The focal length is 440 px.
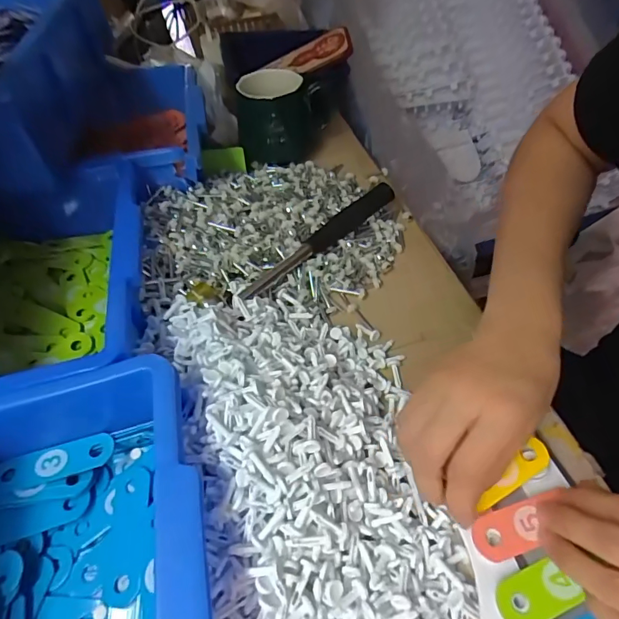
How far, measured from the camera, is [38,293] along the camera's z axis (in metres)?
0.41

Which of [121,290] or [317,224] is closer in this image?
[121,290]

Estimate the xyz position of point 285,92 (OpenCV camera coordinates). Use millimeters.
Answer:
(-28, -257, 504)

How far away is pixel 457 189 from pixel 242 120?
57.9 cm

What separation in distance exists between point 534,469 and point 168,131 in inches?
22.98

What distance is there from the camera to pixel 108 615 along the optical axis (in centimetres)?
25.7

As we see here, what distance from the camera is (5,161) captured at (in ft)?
1.18

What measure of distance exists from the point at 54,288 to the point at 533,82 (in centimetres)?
104.3

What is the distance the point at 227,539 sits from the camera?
0.25 m

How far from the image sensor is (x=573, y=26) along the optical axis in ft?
3.02

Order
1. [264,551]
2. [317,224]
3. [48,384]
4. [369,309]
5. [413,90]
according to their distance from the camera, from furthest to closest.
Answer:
[413,90], [317,224], [369,309], [48,384], [264,551]

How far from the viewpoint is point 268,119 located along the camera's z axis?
1.784 ft

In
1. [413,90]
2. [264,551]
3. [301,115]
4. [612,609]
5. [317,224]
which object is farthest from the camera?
[413,90]

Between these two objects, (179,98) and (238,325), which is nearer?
(238,325)

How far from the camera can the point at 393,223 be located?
18.31 inches

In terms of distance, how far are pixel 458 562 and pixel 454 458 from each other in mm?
81

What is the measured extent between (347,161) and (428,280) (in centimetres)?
22.5

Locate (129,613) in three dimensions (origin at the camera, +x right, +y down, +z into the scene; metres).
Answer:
(-0.100, 0.169, 0.254)

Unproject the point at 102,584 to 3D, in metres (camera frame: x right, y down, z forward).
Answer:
(-0.120, 0.160, 0.266)

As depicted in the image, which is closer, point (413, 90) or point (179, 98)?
point (179, 98)

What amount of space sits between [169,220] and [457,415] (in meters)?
0.31

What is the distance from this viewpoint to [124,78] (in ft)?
1.83

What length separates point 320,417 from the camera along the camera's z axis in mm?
294
